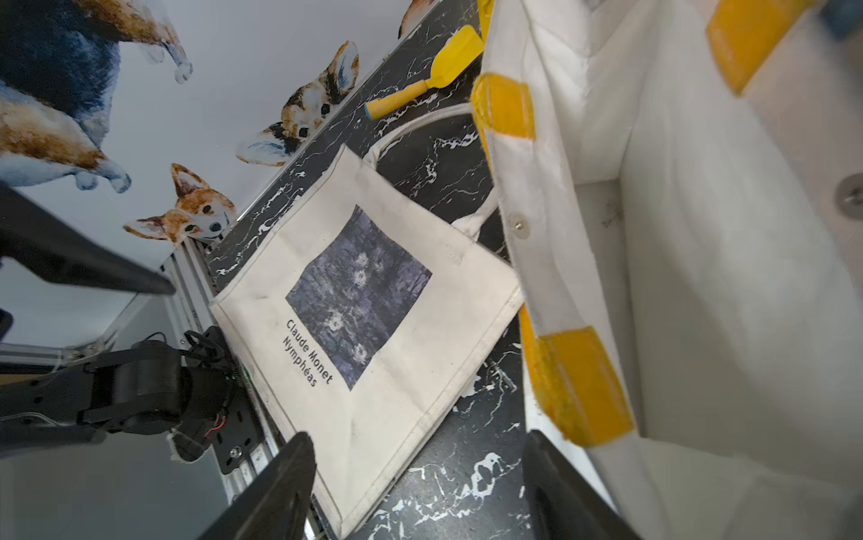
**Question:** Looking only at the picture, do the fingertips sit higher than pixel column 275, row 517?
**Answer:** Yes.

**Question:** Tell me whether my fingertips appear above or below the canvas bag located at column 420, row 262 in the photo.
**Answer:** Below.

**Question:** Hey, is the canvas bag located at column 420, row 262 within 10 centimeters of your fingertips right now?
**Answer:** No.

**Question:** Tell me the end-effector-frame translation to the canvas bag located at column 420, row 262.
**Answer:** 0.6 centimeters to the left, then 5.6 centimeters down, then 25.2 centimeters forward.

